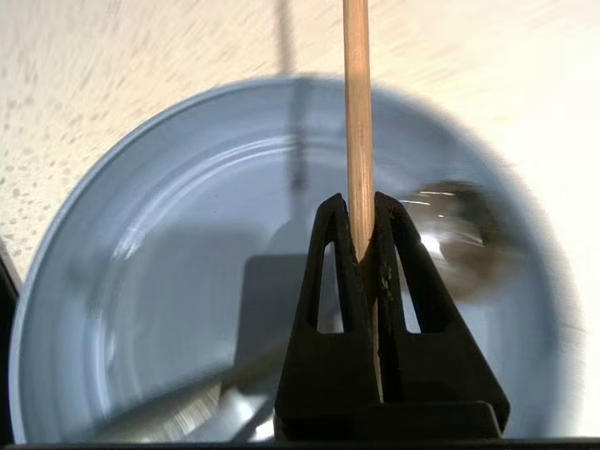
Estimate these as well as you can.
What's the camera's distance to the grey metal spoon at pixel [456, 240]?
Roughly 163 mm from the viewpoint.

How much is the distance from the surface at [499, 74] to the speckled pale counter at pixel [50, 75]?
roughly 218 mm

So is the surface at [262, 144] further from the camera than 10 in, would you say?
Nope.

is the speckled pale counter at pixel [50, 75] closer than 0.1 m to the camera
Nope.

